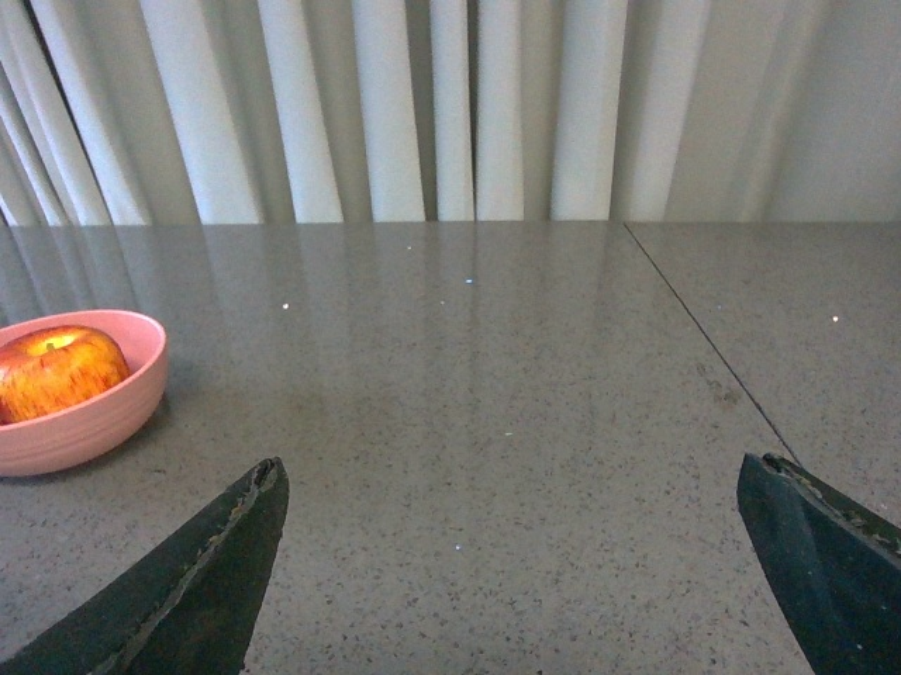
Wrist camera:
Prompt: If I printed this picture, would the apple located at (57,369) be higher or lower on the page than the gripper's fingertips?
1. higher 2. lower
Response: 1

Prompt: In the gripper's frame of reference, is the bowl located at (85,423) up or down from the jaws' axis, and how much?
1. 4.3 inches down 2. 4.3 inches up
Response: 1

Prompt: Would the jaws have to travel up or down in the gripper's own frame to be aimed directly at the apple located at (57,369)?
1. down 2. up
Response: 1

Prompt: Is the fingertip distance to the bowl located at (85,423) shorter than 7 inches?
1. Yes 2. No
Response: 2

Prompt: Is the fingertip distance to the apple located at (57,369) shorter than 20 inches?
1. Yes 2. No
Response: 1

